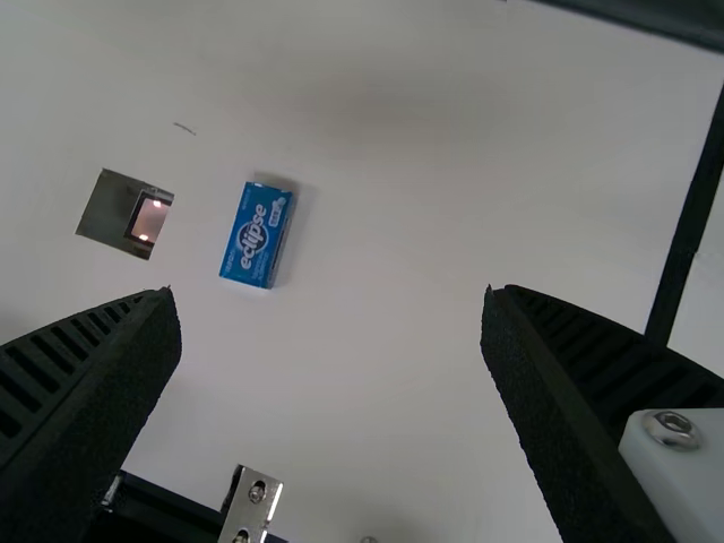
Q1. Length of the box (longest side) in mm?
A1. around 76 mm

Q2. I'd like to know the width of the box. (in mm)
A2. roughly 41 mm

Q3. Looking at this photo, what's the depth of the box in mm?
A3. 334 mm, roughly.

